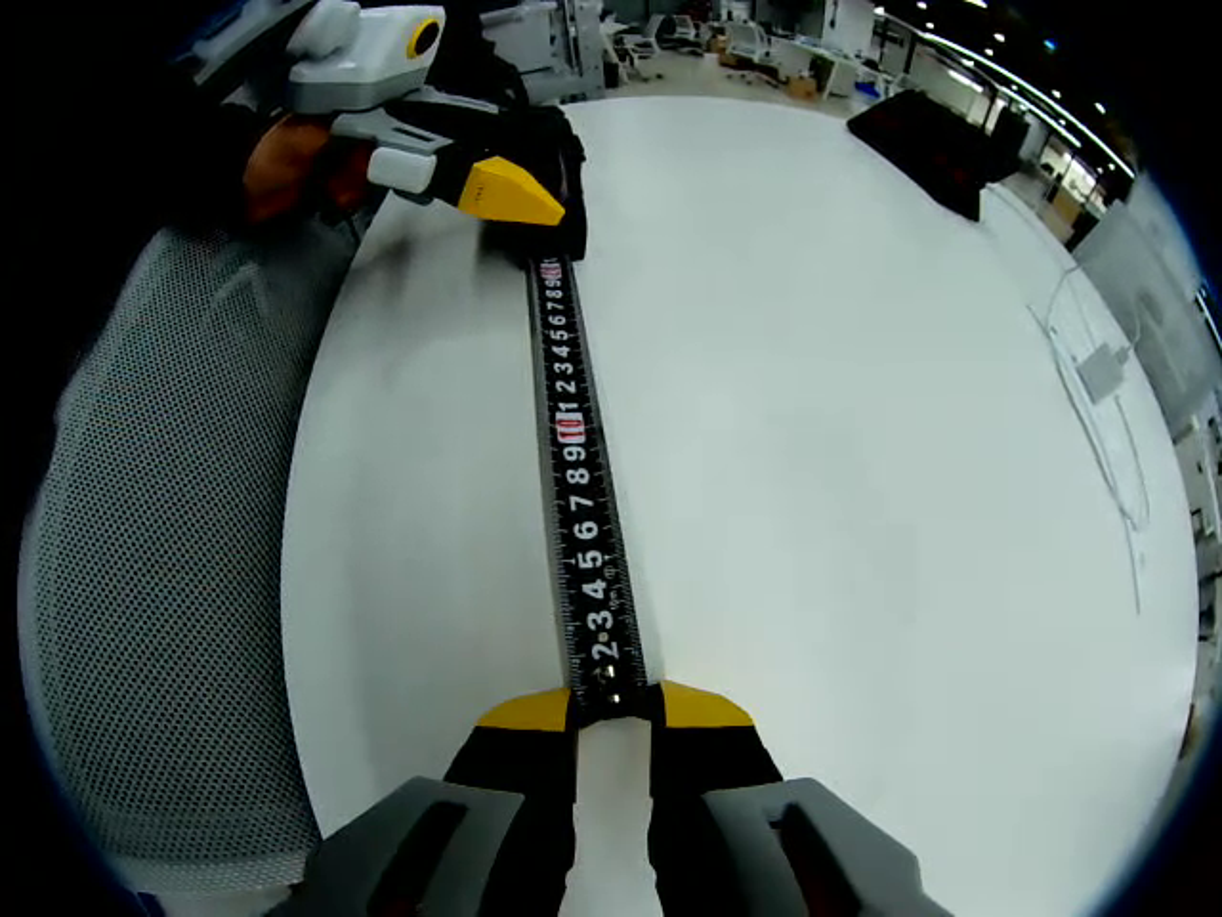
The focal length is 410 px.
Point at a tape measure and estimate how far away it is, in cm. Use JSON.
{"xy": [592, 581], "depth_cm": 12.2}
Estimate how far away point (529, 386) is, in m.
0.164
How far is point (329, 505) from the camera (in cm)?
15.3
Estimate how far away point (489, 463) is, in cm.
15.4
